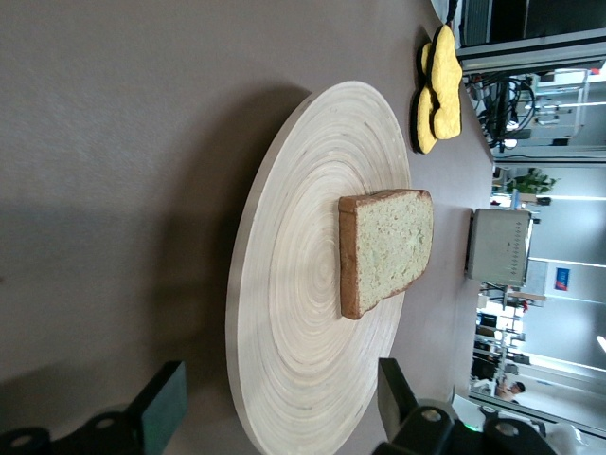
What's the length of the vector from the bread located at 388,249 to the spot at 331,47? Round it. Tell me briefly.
Looks like 19cm.
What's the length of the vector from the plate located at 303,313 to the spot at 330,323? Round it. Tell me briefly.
Looks like 6cm.
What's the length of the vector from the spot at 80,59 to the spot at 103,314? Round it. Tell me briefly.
Looks like 11cm.
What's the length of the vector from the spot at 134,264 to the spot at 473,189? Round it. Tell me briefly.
Looks like 126cm.
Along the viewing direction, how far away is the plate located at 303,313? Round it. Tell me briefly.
Estimated at 30cm.
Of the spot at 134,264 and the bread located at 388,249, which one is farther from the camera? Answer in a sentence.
The farther one is the bread located at 388,249.
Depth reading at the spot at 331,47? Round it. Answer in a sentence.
I'd say 32cm.
